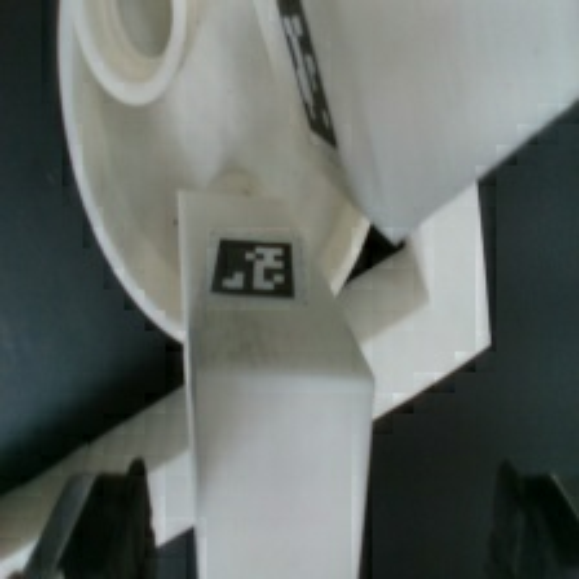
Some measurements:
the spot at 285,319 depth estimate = 9.1 centimeters
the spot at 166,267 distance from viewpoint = 15.2 centimeters
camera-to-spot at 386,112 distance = 6.7 centimeters
